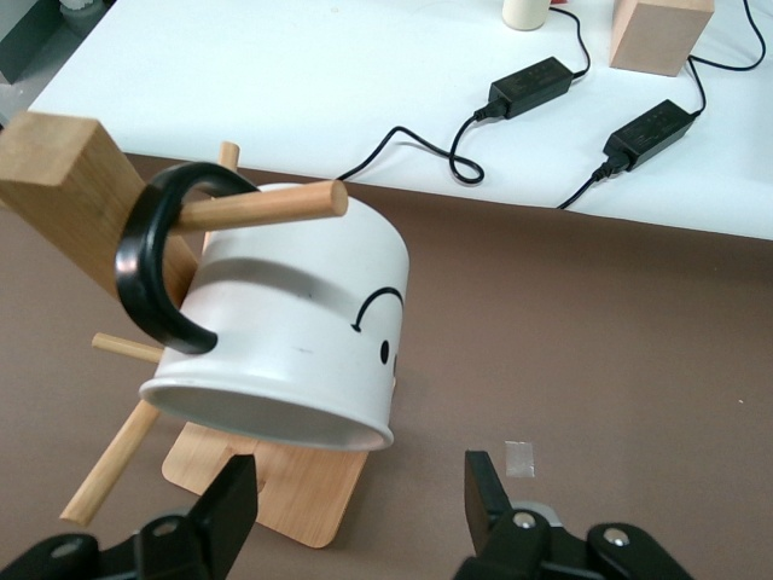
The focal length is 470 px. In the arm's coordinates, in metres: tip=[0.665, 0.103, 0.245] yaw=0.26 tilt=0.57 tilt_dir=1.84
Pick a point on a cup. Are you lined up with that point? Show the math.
Cup: at (298, 299)
Going straight down, the gripper lands at: (384, 510)
Gap right in the picture ≈ -0.019 m
Gap up in the picture ≈ 0.050 m
Picture right, in the arm's axes = (cos(yaw), sin(yaw)) = (cos(0.26), sin(0.26)) = (0.966, 0.257)
Picture up, in the arm's axes = (-sin(yaw), cos(yaw)) = (-0.257, 0.966)
Move = gap right × picture right + gap up × picture up = -0.019 × (0.966, 0.257) + 0.050 × (-0.257, 0.966) = (-0.031, 0.043) m
New position = tip + move = (0.665, 0.103) + (-0.031, 0.043) = (0.634, 0.146) m
Length of the move = √((-0.031)² + 0.043²) = 0.053 m
Lined up (within 0.02 m)? 0.053 ≥ 0.02, so no
